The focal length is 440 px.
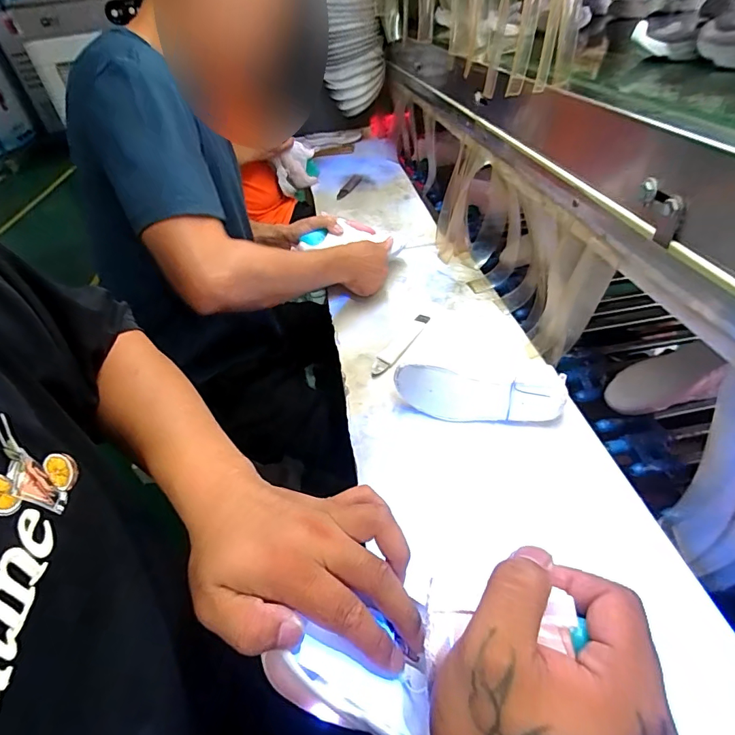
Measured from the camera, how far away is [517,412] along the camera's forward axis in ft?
1.79

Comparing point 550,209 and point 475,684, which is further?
point 550,209

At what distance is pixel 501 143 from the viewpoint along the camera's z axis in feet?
2.38

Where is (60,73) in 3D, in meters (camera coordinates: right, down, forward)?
(-1.145, -1.099, 1.654)

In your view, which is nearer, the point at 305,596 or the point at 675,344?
the point at 305,596

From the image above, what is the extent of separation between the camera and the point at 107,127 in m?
0.51

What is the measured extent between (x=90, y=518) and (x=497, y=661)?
0.23 meters

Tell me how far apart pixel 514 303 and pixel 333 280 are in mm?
306

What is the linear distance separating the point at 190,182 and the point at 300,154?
0.82 m

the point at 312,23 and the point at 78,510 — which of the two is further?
the point at 312,23

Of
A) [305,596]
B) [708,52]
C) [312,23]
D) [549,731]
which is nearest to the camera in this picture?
[549,731]

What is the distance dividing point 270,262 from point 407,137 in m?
1.04

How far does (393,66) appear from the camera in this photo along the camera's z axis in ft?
4.54

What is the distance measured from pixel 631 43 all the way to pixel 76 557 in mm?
847

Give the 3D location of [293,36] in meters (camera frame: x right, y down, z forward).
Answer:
(-0.228, -1.024, 1.370)

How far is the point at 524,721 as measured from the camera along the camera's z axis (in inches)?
6.45

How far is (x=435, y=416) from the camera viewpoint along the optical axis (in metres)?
0.58

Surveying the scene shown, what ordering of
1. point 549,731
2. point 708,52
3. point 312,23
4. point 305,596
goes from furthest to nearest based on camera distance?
point 312,23
point 708,52
point 305,596
point 549,731

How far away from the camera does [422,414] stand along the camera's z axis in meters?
0.58

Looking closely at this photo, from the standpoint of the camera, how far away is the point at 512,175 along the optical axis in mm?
676

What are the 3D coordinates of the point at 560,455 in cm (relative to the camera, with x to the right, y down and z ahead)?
(23.0, 10.5, 52.7)

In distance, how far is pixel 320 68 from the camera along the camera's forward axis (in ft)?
4.50

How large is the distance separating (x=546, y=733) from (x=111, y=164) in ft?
2.12
